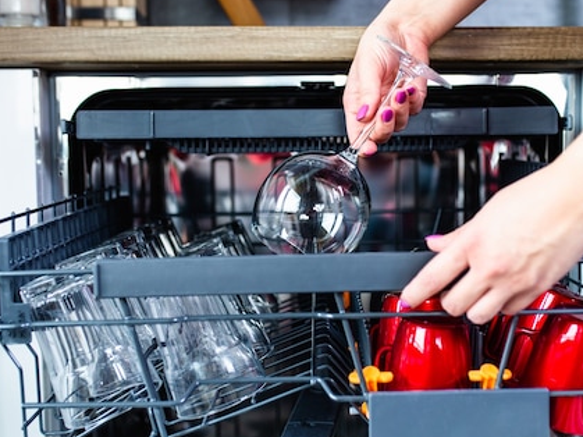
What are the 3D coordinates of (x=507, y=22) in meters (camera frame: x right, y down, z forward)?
(0.44, -0.40, 1.45)

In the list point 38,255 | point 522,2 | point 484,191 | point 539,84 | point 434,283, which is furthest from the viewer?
point 522,2

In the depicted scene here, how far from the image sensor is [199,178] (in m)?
1.25

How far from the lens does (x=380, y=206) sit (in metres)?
1.24

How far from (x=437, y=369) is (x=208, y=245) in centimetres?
33

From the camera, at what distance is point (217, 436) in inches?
50.7

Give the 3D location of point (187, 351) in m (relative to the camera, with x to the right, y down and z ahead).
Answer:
(-0.11, 0.14, 0.76)

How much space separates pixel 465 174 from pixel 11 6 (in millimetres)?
793

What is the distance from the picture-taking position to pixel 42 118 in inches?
33.6

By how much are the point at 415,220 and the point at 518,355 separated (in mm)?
544

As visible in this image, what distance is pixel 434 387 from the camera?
0.66 m

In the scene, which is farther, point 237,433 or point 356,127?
point 237,433

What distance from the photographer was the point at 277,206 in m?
0.76

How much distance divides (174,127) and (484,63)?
1.18 ft

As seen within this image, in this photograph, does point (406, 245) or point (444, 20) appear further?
point (406, 245)

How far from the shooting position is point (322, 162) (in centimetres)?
77

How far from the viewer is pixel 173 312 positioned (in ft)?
2.57

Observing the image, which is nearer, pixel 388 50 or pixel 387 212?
pixel 388 50

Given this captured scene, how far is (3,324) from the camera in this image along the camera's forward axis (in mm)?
642

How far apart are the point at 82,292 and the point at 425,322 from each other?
330 millimetres

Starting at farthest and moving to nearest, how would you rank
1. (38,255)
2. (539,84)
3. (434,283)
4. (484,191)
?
(484,191) > (539,84) > (38,255) > (434,283)

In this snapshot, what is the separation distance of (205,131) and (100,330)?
0.23 meters

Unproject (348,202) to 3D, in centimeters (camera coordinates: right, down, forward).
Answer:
(6, -2, 77)
